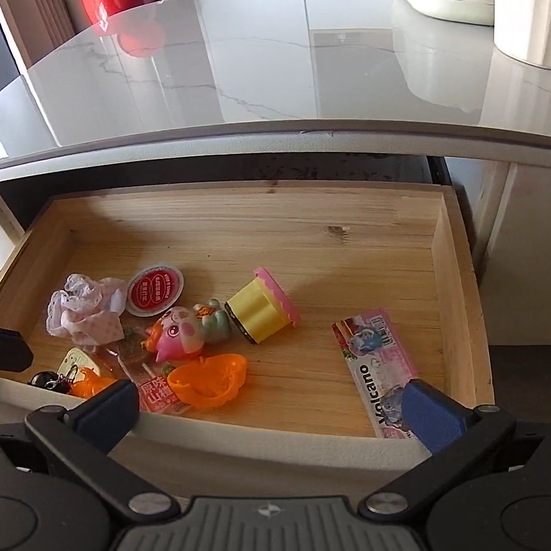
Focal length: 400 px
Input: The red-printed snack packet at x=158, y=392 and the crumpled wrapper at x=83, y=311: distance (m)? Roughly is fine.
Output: 0.10 m
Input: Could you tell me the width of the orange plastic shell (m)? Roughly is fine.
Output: 0.06 m
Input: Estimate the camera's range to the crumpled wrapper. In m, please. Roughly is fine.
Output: 0.31 m
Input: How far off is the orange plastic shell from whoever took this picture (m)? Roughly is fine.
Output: 0.29 m
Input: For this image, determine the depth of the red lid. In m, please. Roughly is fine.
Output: 0.35 m
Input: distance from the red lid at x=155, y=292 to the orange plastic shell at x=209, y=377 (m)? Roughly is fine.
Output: 0.11 m
